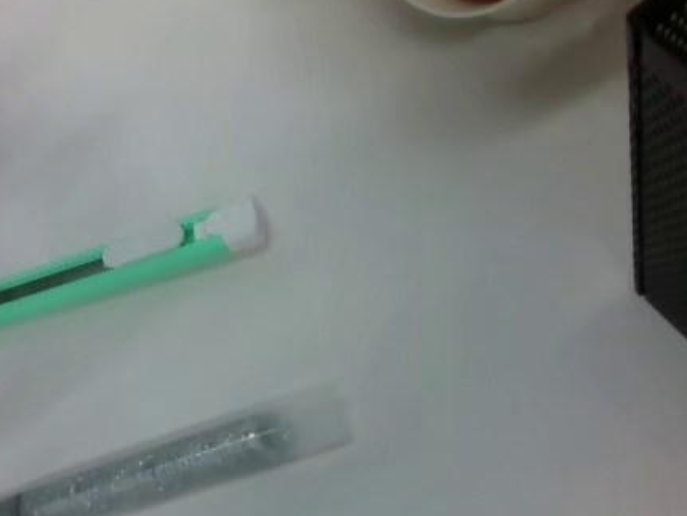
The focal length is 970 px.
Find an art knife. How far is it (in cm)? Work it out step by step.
Position in the image: (85, 281)
Endpoints: (82, 254), (97, 298)
Size in the image = √((97 − 82)² + (298 − 254)²) = 46 px
Real size ≈ 1.6 cm
Depth = focal length × real size / size in the image = 970 × 1.6 / 46 = 33.7 cm
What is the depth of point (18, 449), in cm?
30.7
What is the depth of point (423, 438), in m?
0.268
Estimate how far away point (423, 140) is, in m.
0.309
